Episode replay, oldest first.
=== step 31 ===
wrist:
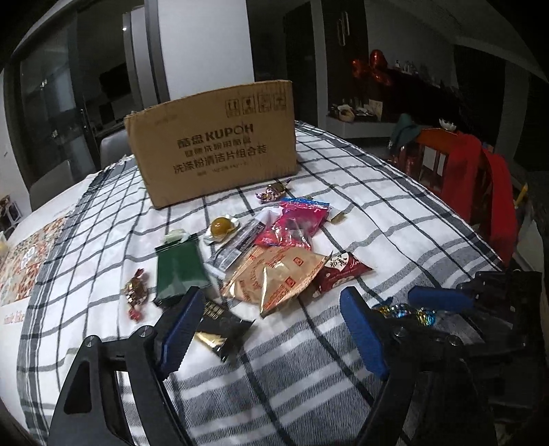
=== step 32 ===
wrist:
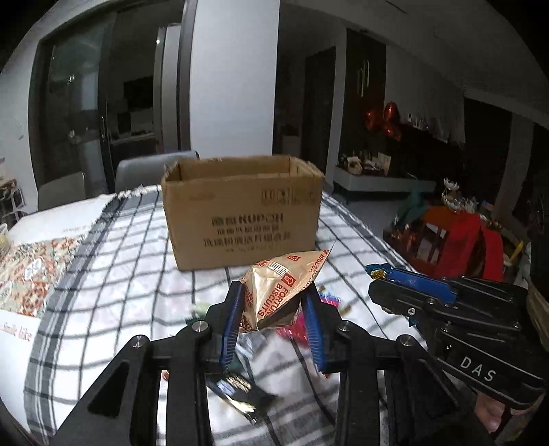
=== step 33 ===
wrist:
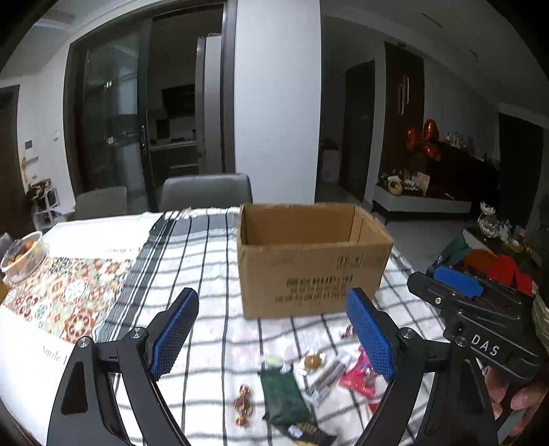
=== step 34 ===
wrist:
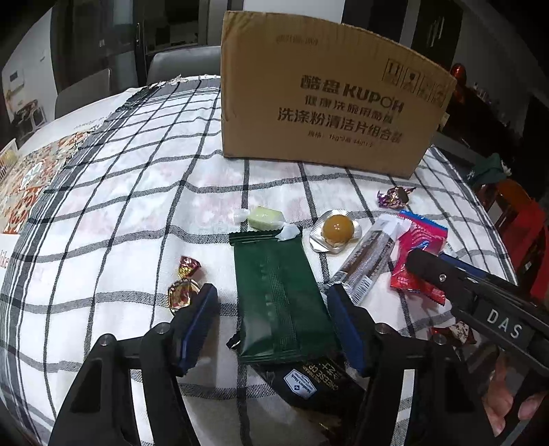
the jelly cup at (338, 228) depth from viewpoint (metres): 0.151
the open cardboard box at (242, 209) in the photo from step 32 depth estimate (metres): 0.288
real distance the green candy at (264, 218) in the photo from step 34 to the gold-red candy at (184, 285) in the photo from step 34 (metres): 0.074
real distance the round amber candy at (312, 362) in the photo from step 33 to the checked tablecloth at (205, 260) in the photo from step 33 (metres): 0.337
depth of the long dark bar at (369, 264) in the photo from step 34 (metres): 0.136
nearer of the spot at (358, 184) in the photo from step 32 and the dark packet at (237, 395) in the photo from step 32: dark packet at (237, 395) in the photo from step 32
